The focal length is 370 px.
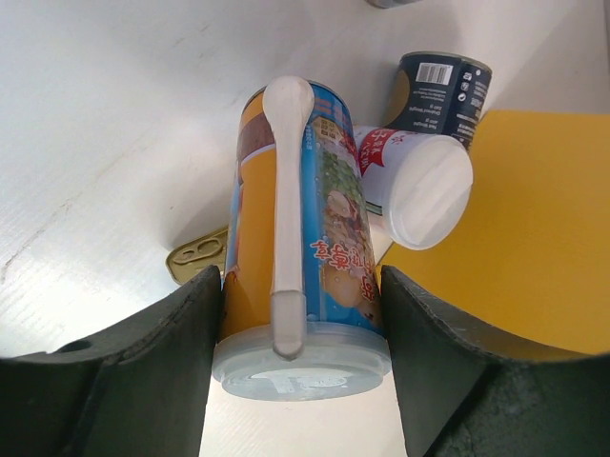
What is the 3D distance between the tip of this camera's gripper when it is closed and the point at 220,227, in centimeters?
14.4

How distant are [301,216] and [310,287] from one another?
0.076ft

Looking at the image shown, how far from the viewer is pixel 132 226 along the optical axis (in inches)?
9.67

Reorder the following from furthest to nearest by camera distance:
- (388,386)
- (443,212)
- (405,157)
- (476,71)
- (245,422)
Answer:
1. (388,386)
2. (245,422)
3. (476,71)
4. (443,212)
5. (405,157)

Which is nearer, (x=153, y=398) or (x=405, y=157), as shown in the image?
(x=153, y=398)

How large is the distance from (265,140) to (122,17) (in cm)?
13.5

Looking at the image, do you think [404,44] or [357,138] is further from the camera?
[404,44]

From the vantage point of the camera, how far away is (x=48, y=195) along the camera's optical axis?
8.49 inches

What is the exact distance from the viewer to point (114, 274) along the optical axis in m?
0.249

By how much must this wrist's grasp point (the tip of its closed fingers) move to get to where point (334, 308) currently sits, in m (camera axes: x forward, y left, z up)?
(-0.033, -0.010, -0.006)

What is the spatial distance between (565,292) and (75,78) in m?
0.340

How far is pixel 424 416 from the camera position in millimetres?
95

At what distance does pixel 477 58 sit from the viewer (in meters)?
0.368

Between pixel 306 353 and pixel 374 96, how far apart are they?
261mm

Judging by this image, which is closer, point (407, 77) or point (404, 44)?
point (407, 77)

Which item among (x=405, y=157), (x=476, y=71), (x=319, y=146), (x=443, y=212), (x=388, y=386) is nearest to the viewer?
(x=319, y=146)

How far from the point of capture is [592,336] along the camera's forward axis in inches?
9.20

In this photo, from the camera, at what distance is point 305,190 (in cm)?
13.5

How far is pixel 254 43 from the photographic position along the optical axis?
252 mm

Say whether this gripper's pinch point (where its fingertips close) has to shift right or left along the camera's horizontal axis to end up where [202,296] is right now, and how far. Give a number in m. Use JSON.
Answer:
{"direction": "left", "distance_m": 0.030}

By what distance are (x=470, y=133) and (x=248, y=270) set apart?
0.234 meters

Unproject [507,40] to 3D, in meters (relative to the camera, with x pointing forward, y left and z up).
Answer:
(0.383, -0.209, 0.198)

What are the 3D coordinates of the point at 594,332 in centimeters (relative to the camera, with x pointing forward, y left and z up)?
(23.4, -18.3, -6.6)

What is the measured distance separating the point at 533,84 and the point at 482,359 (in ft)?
1.547

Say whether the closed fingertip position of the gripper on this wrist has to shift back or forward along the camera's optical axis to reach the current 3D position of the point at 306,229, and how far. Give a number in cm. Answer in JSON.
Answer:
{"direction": "back", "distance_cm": 2.2}

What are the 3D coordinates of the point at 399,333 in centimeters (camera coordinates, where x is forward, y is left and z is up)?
(11.7, -2.9, -3.3)

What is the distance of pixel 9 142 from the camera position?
0.199 meters
